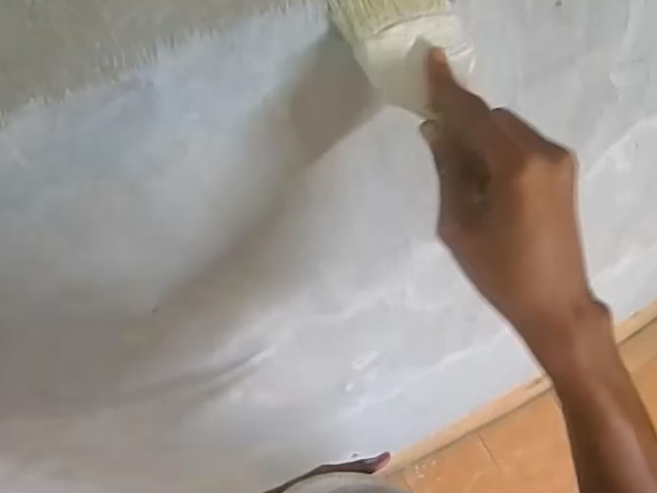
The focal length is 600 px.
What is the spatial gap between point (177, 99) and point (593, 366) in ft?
0.918

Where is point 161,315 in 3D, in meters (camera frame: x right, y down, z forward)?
(-0.146, 0.061, 0.505)

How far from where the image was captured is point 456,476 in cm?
182.2

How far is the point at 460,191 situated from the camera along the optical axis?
31.7 cm

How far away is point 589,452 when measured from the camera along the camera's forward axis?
31.1 centimetres

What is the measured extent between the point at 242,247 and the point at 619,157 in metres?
0.474

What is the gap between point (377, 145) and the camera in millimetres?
450

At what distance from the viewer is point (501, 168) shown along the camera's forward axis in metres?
0.289

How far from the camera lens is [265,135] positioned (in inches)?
15.44

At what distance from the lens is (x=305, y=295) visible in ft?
1.969

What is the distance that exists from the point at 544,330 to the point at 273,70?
21.6cm

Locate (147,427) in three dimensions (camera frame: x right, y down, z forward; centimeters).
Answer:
(-22.8, 22.9, 70.1)

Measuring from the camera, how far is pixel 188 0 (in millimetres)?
283

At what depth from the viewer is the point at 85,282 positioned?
42.1 centimetres

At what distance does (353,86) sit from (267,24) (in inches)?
3.53

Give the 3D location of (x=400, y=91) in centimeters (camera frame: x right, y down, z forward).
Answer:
(4.1, -8.9, 33.4)
